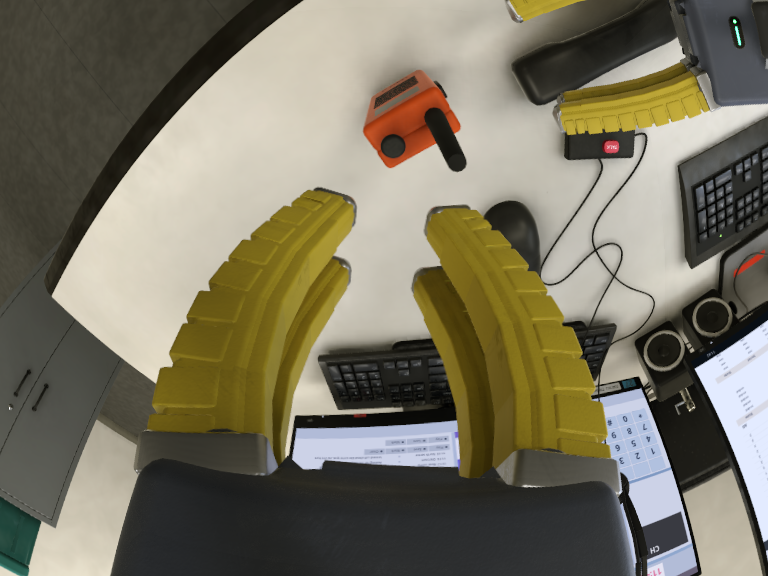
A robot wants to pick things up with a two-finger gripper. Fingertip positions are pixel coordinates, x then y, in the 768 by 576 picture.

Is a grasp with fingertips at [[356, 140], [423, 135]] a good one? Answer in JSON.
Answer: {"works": false, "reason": "finger_hits_object"}

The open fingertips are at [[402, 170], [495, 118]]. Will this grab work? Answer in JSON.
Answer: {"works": true}

